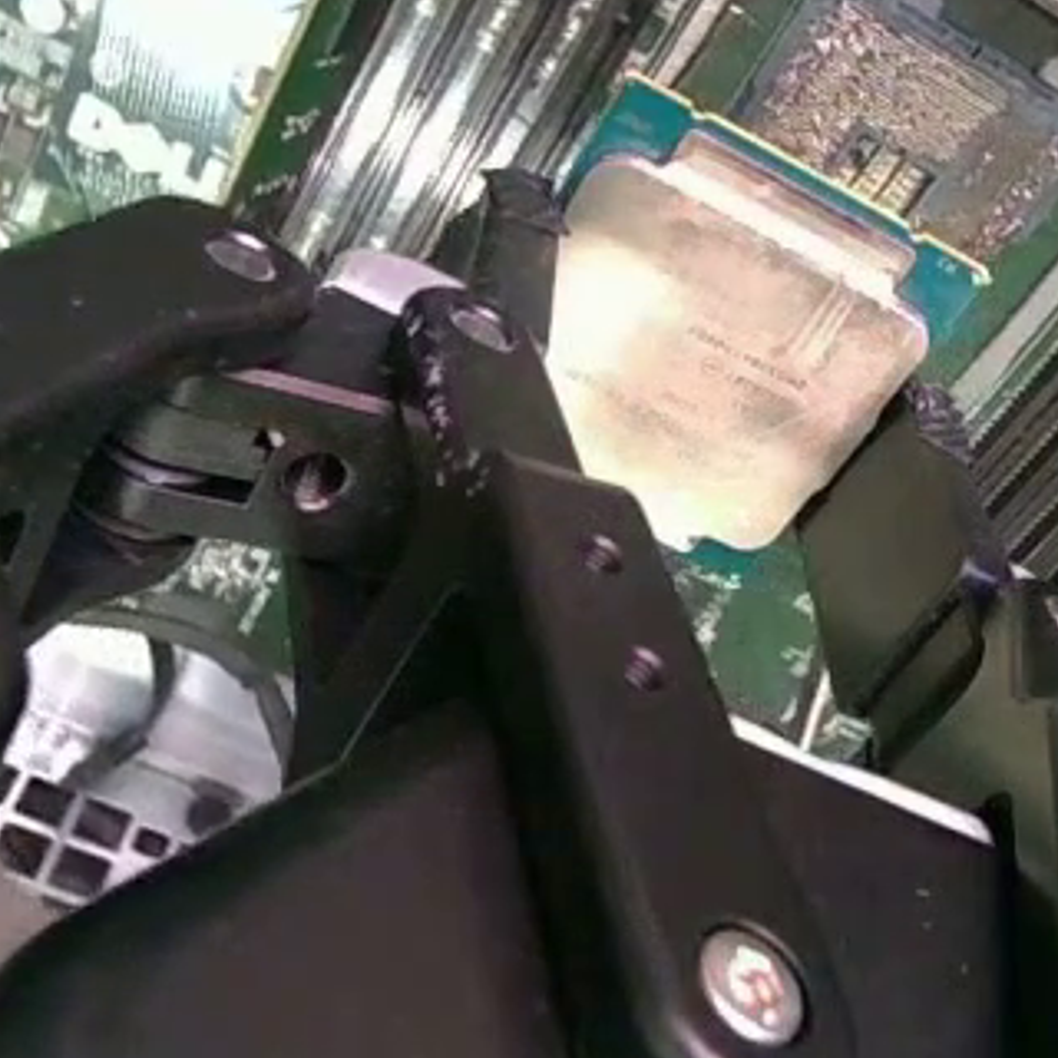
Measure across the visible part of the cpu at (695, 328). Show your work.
Physical span: about 4.1 cm
Edges: (561, 249), (868, 430)
Span in the image = sqrt((868 - 561)^2 + (430 - 249)^2) = 356 px
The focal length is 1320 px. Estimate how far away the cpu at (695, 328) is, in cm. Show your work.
Depth = focal length * physical span / span in the image = 1320 * 4.1 / 356 = 15.2 cm
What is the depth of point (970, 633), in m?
0.120
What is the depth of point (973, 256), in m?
0.207
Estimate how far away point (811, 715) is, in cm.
26.6
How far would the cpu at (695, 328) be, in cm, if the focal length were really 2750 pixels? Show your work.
Depth = focal length * physical span / span in the image = 2750 * 4.1 / 356 = 31.7 cm
